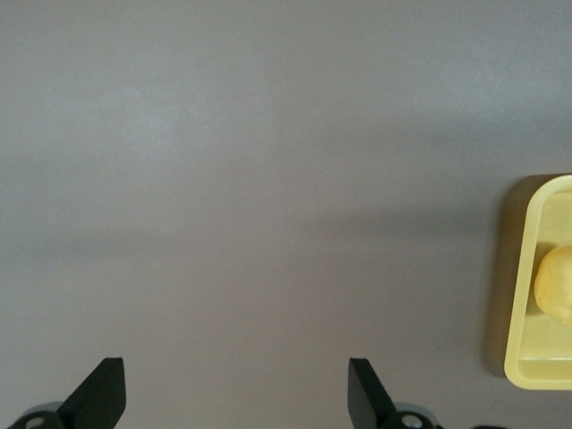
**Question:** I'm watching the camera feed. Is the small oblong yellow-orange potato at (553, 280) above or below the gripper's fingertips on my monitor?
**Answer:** above

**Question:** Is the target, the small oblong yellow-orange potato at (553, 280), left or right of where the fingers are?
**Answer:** right

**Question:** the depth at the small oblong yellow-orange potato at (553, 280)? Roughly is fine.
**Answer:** 0.41 m

